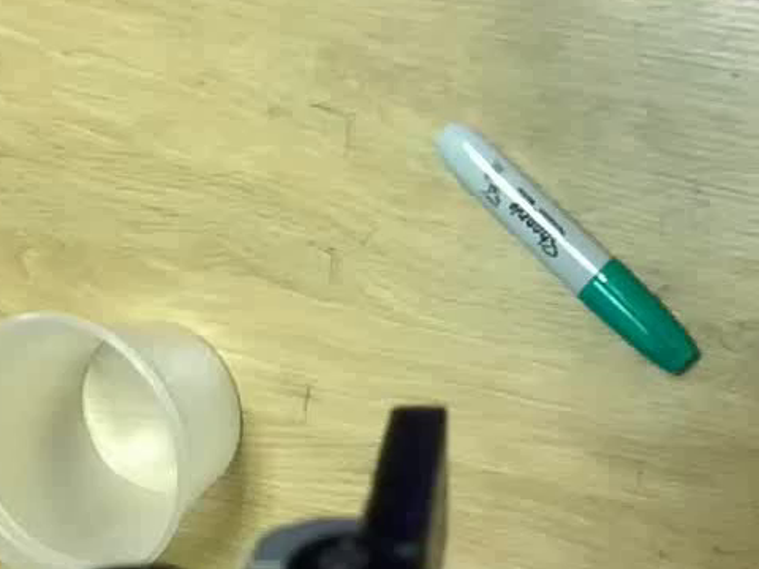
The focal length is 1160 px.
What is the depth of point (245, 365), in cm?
52.8
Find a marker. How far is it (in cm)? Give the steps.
Position in the image: (497, 184)
Edges: (442, 130), (690, 366)
Size in pixels = √((690 − 442)² + (366 − 130)²) = 342 px
Physical size ≈ 14.0 cm
Depth = focal length × physical size / size in pixels = 1160 × 14.0 / 342 = 47.5 cm
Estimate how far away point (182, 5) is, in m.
0.503
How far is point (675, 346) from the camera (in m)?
0.467
